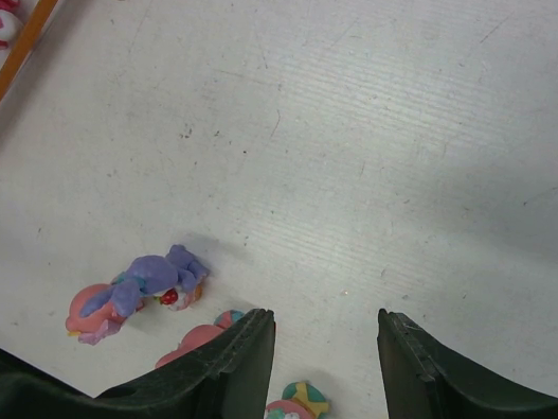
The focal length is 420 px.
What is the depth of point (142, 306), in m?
0.35
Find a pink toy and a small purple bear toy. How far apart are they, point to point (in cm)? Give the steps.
Pink toy: at (104, 323), depth ≈ 30.3 cm
Small purple bear toy: at (149, 275), depth ≈ 28.2 cm
Offset across the image ≈ 5.6 cm
Depth offset = 30.3 - 28.2 = 2.1 cm
Distance = sqrt(offset across the image^2 + depth offset^2) = sqrt(5.6^2 + 2.1^2) = 6.0 cm
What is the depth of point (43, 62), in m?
0.34
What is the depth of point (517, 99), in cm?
24.3
